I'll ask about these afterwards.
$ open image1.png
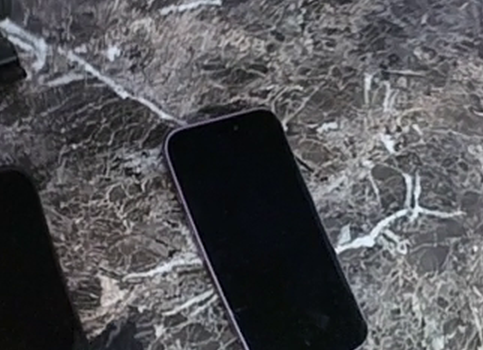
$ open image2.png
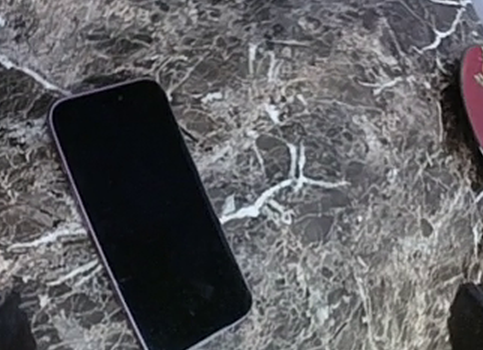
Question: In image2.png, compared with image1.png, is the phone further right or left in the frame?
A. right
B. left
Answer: B.

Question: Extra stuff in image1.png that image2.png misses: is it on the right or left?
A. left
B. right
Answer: A.

